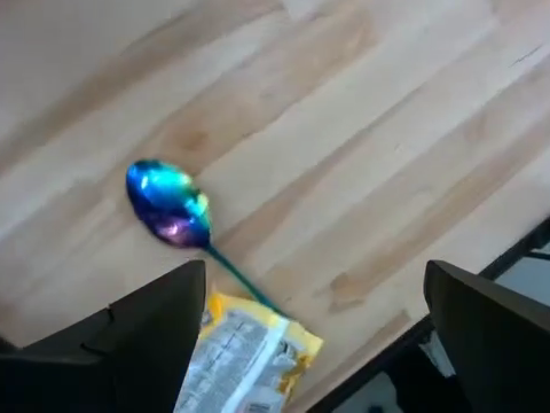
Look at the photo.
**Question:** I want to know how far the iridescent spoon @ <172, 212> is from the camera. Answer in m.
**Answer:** Roughly 0.24 m.

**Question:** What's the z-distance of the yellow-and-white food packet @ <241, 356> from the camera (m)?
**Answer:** Roughly 0.26 m.

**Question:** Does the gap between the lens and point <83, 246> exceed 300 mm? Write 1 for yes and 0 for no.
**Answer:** 0

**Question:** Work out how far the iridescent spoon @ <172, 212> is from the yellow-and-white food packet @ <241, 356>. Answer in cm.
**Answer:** Roughly 11 cm.

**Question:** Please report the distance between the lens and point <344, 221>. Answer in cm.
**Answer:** Roughly 29 cm.

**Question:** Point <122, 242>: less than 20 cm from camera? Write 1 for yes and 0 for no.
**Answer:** 0

